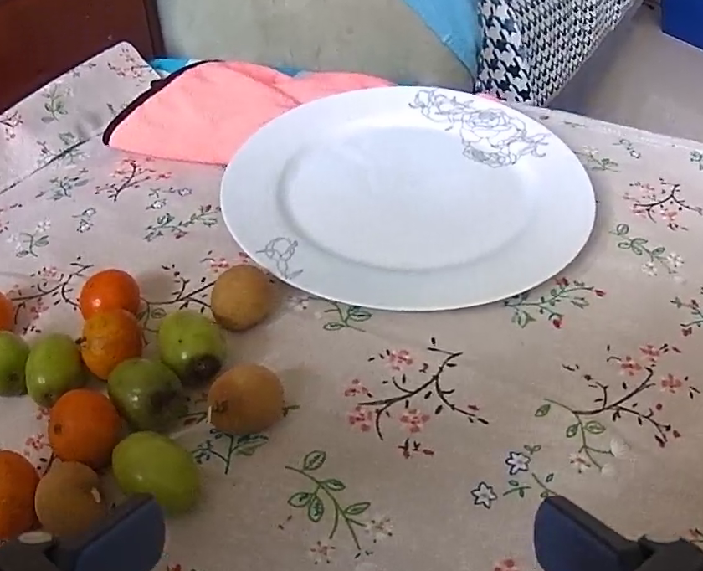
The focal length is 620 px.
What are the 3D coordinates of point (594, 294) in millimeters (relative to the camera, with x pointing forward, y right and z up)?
(290, 119, -2)

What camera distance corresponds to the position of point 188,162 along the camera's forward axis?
0.402m

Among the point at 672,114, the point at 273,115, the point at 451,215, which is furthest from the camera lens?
the point at 672,114

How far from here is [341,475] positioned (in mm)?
220

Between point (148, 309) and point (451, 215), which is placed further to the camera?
point (451, 215)

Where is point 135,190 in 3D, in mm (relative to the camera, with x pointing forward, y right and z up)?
(379, -137, 63)

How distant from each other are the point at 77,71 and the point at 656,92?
48.53 inches

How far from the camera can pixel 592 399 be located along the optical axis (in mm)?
241

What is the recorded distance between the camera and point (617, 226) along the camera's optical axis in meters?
0.330

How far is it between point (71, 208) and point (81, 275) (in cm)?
7.6

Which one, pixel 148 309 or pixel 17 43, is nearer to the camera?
pixel 148 309

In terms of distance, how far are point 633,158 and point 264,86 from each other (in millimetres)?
260

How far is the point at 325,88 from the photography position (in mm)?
421

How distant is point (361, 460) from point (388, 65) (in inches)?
14.71

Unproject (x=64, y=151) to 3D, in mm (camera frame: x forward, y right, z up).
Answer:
(446, -223, 109)

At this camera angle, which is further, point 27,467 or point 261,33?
point 261,33

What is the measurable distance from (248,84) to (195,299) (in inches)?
7.77

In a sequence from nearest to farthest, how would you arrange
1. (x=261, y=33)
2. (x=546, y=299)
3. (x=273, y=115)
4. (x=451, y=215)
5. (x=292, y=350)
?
(x=292, y=350) < (x=546, y=299) < (x=451, y=215) < (x=273, y=115) < (x=261, y=33)

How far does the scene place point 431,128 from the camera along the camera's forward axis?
0.386 m

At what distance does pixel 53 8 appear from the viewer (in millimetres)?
450

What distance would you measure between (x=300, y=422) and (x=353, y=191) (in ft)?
0.503

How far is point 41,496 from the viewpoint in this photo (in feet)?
0.639

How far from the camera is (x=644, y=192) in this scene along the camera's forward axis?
0.359 meters
